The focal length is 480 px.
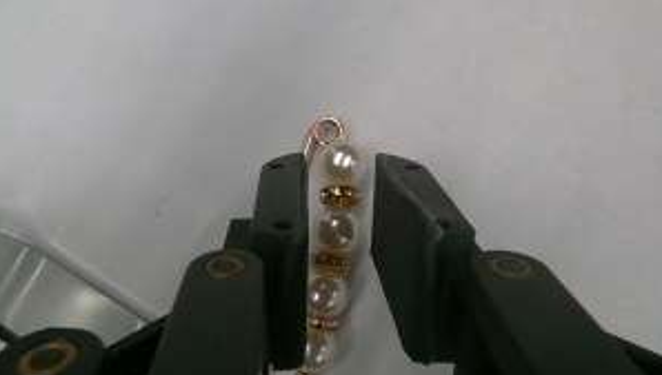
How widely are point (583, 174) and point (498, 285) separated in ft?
0.224

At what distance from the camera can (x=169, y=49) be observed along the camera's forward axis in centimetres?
13.1

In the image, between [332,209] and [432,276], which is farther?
[332,209]

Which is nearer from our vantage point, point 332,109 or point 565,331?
point 565,331

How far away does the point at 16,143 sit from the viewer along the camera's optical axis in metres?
0.130

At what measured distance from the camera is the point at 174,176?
127mm

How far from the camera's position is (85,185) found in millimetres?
128

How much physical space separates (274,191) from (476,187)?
0.058 meters

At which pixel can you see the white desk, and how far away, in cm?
[556, 58], 12.7 cm

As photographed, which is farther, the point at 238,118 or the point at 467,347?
the point at 238,118

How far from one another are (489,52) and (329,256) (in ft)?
0.225

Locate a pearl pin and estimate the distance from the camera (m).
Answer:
(332, 258), 0.106 m

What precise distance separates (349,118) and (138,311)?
0.247 ft

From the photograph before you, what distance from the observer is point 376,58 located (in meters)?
0.129

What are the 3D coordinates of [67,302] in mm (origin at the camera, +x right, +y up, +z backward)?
(-70, -31, -124)

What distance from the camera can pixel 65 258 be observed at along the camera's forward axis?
4.98 inches

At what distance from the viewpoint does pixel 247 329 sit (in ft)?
0.199

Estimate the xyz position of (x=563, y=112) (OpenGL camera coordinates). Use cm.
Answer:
(5.9, 1.9, -12.6)

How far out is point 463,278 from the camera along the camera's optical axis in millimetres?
78
